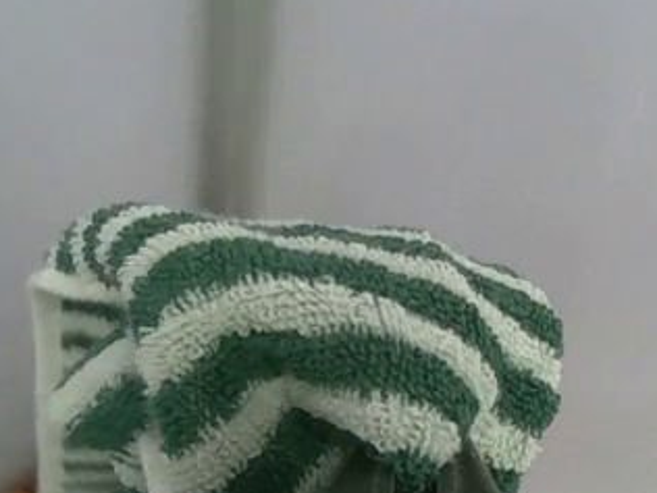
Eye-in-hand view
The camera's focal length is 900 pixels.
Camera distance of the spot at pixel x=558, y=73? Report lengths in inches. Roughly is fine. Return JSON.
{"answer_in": 17}
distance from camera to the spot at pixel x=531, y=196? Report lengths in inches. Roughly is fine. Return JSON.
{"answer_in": 19}
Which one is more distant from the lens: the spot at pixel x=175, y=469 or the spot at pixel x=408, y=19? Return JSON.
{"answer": "spot at pixel x=408, y=19"}
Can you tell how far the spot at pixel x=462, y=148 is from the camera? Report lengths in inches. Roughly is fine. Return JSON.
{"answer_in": 19}
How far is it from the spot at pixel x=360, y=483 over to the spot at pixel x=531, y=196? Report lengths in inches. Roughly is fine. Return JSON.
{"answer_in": 15}
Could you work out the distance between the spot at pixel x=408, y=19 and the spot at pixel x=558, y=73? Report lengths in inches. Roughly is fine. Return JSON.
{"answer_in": 3}
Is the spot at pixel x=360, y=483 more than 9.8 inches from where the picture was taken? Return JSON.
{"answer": false}
